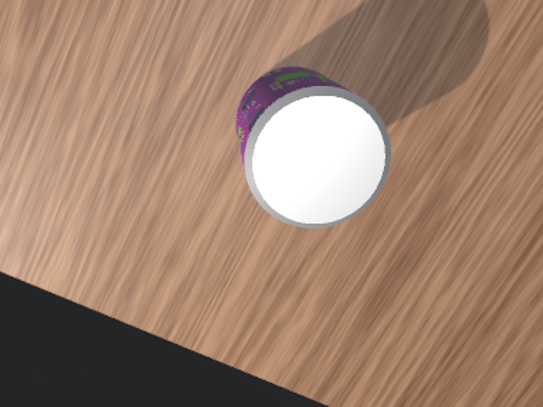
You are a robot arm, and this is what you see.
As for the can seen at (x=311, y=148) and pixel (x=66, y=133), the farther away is pixel (x=66, y=133).
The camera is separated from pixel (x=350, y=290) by 440 mm.
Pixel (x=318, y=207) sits 298 mm from the camera.
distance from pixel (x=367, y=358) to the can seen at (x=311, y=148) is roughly 236 mm
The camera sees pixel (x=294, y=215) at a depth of 298 mm.
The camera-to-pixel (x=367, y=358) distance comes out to 461 mm.
